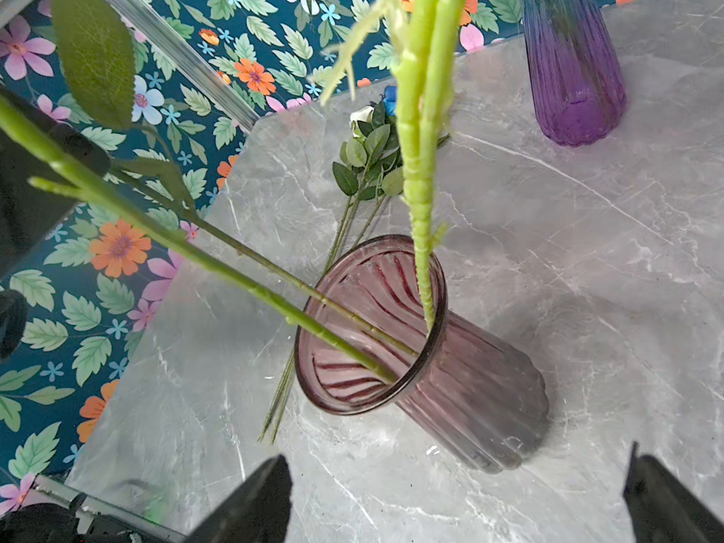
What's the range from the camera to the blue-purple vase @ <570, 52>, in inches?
approximately 14.0 inches
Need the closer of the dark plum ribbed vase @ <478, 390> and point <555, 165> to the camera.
the dark plum ribbed vase @ <478, 390>
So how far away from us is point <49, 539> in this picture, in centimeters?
approximately 49.4 centimeters
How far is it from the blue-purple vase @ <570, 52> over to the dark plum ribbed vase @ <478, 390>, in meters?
approximately 0.322 meters
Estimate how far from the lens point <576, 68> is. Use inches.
approximately 14.4 inches
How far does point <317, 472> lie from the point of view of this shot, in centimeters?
approximately 46.6 centimeters
